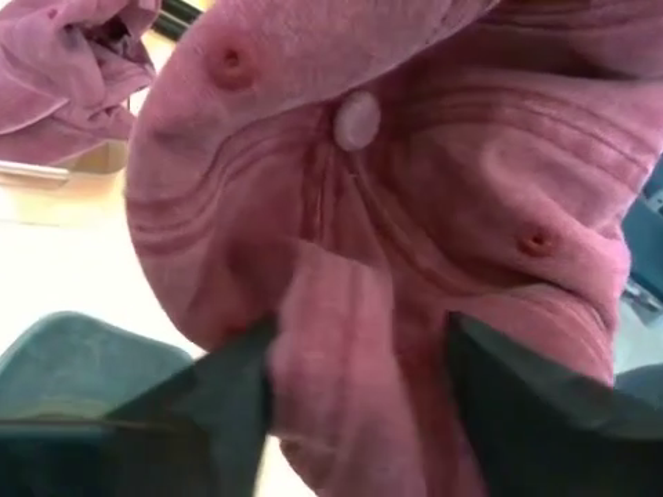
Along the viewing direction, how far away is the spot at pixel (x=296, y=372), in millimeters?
93 mm
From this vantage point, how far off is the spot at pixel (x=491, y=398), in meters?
0.079 m
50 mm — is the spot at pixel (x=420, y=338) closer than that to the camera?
no
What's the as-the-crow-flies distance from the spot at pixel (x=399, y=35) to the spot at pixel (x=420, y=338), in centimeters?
7.2 cm
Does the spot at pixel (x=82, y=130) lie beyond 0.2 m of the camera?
yes
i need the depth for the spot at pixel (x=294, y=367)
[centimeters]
9.3 cm
